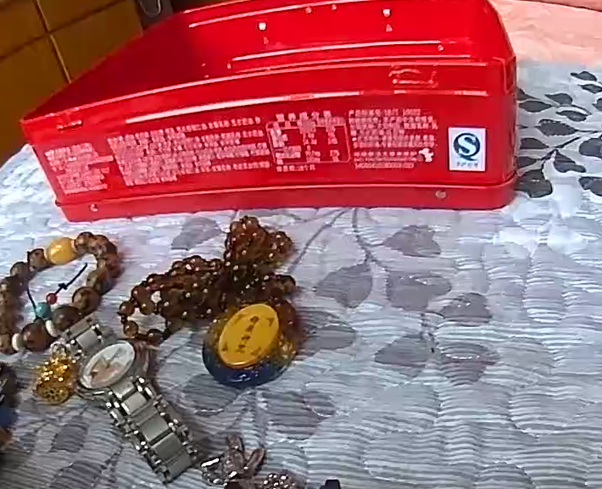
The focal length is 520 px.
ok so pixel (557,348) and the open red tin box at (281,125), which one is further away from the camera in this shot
the open red tin box at (281,125)

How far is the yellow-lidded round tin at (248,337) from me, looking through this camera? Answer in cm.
17.5 centimetres

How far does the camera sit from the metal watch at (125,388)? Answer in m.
0.164 metres

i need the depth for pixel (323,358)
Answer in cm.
17.0 centimetres

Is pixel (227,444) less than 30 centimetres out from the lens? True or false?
true

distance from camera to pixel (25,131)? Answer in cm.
24.9 centimetres

